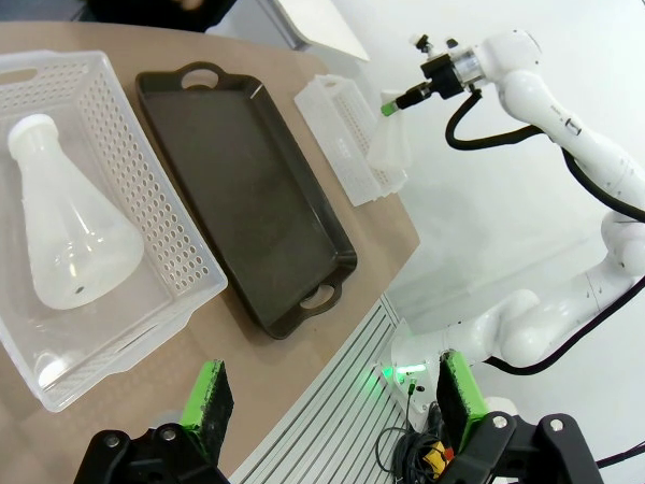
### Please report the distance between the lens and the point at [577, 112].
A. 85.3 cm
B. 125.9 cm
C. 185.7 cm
B. 125.9 cm

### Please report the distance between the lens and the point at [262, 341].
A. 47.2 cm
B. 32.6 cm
A. 47.2 cm

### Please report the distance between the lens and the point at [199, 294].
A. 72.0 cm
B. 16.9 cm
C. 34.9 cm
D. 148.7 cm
C. 34.9 cm

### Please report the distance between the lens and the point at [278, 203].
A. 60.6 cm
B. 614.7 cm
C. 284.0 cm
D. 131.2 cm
A. 60.6 cm

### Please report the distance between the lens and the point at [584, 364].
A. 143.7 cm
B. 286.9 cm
A. 143.7 cm

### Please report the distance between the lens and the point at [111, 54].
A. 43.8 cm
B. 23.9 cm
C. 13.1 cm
A. 43.8 cm

